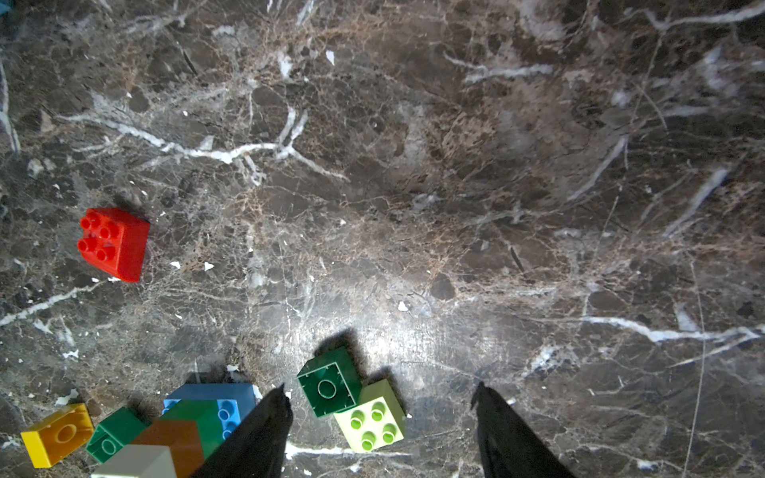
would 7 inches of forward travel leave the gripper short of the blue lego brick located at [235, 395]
Nope.
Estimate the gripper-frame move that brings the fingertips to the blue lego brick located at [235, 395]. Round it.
Left 4 inches, down 4 inches and forward 3 inches.
